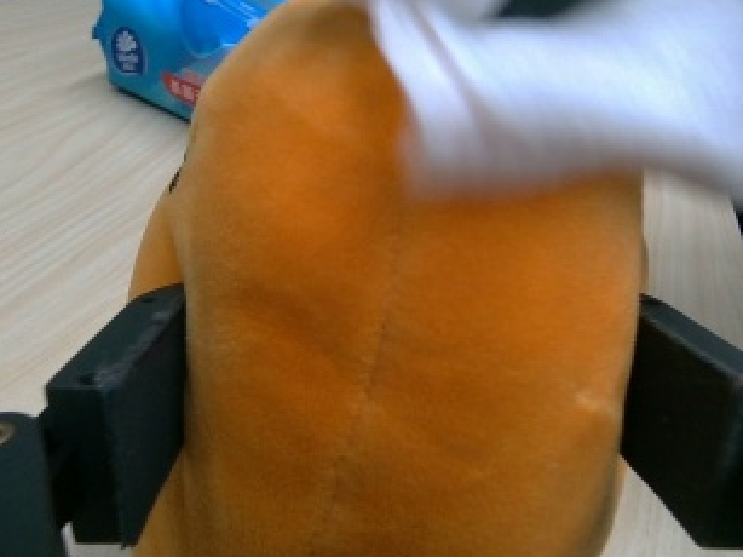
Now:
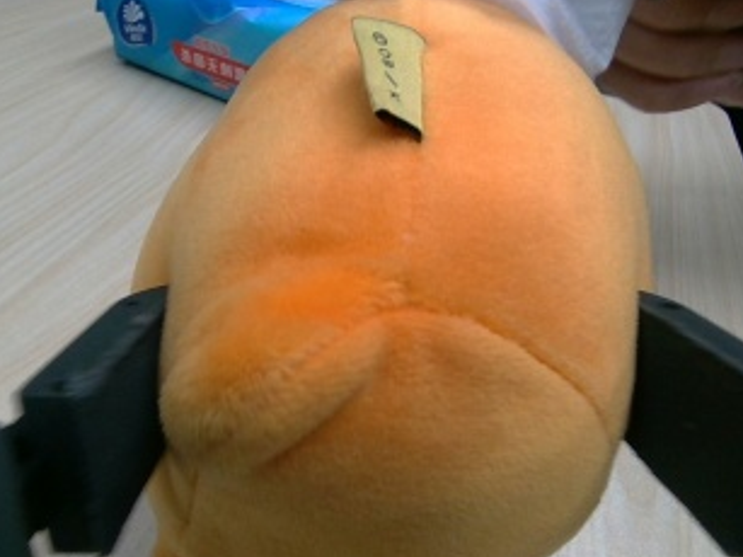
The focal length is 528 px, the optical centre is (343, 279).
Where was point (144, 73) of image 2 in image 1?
[135, 101]
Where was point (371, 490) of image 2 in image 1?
out of view
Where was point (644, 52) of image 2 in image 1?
hidden
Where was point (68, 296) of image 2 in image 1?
[27, 333]
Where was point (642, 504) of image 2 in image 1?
out of view
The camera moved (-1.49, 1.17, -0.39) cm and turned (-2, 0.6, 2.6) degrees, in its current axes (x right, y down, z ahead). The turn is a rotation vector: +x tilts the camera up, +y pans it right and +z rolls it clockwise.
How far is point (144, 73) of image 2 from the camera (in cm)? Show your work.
In image 1: (135, 101)
Lens distortion: small
Corrected for the turn = (135, 101) rotated by (2, -0.6, -2.6) degrees = (118, 89)
Shift in x = 118 - 144 = -26 px
Pixels from centre = 118 - 343 = -225 px
Depth = (focal length × move right - pixels from centre × move ahead) / shift = (528 × (-1.49) - (-225) × (-0.39)) / (-26) = (-786.72 - 87.75) / (-26) = -874.47 / (-26) = 33.6 cm
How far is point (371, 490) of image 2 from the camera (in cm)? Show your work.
In image 1: out of view, so can't triangulate
Depth by eye ≈ 5.9 cm
